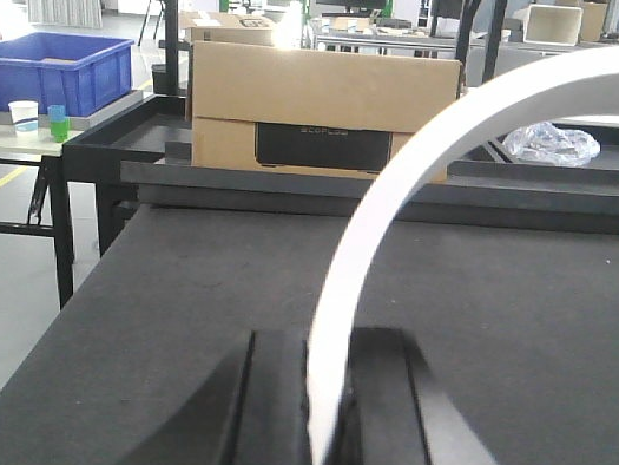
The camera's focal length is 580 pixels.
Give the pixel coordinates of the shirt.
can't see any shirt
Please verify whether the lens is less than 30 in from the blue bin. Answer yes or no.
no
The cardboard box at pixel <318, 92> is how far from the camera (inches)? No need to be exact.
about 40 in
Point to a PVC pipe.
<406, 168>
